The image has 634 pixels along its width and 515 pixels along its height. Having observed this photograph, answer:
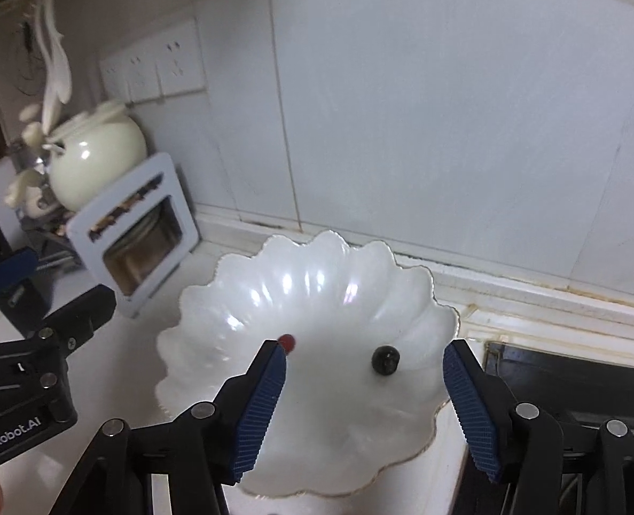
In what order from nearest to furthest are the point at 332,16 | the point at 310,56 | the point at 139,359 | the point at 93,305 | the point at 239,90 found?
1. the point at 93,305
2. the point at 332,16
3. the point at 310,56
4. the point at 239,90
5. the point at 139,359

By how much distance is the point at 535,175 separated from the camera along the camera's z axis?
0.245 metres

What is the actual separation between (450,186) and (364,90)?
0.414ft

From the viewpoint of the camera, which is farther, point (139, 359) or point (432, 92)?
point (139, 359)

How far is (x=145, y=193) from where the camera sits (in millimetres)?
413

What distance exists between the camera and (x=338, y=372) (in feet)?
1.043

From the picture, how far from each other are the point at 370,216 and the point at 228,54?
0.251m

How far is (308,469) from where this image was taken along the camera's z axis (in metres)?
0.233

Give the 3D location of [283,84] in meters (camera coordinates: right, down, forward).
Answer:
(-0.039, -0.179, 0.309)

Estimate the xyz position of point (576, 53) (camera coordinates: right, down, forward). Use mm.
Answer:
(195, -164, 159)

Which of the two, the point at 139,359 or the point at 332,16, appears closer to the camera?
the point at 332,16

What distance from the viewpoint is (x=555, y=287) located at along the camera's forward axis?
0.995ft

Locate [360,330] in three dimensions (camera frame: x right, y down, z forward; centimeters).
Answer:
(4.6, 7.9, 35.1)

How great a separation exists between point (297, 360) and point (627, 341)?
413 millimetres

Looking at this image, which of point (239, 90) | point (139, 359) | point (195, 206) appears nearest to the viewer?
point (239, 90)

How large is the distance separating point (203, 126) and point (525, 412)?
44.4cm

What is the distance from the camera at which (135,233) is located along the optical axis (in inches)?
16.23

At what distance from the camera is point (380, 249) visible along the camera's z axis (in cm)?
35.9

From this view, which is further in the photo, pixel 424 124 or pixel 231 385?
pixel 424 124

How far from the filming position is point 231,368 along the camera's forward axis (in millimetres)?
329

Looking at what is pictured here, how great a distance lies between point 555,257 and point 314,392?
289mm

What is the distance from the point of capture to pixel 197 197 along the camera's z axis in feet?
1.631

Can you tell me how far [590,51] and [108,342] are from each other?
0.627m
